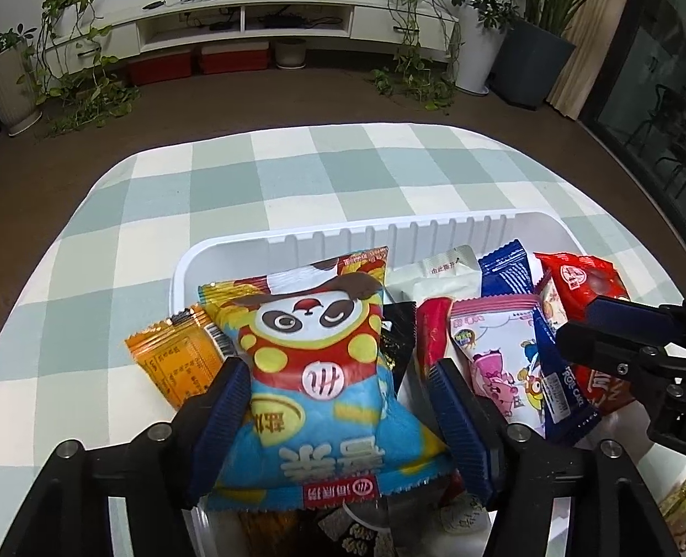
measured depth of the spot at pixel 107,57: 0.97 meters
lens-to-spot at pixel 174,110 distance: 1.15 meters
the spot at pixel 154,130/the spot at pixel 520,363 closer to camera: The spot at pixel 520,363
